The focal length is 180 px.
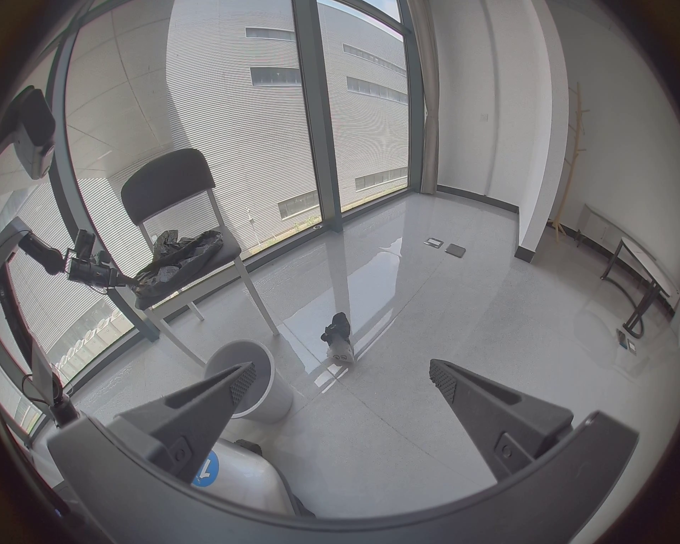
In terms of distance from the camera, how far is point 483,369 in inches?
21.18

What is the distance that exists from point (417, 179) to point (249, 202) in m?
2.047

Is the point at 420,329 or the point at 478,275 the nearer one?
the point at 420,329

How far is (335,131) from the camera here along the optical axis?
48.03 inches

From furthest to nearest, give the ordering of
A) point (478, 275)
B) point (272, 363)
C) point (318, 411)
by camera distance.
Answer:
point (478, 275) → point (318, 411) → point (272, 363)

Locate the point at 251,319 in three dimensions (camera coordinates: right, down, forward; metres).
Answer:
(-0.443, 0.236, 0.853)

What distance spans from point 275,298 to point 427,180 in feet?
7.276

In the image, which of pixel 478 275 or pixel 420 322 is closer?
pixel 420 322

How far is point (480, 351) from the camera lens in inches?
23.49

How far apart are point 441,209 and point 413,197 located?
0.458 meters

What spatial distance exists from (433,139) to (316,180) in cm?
158.4

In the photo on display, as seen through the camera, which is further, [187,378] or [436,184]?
[436,184]

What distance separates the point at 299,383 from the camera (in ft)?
1.979

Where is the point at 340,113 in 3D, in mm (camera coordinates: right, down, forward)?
(2, -1249, 1175)

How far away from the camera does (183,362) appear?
65.7 centimetres

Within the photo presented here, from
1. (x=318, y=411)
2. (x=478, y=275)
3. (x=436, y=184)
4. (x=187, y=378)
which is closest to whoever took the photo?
(x=318, y=411)

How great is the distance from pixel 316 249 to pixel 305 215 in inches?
12.30

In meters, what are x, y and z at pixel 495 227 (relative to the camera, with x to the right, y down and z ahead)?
(1.441, -0.414, 1.370)

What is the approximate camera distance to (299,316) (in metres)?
0.850

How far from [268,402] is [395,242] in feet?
3.928

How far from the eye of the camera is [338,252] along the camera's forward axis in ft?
4.077

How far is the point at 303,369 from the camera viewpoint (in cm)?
64.4

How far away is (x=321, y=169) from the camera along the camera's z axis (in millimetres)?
1220
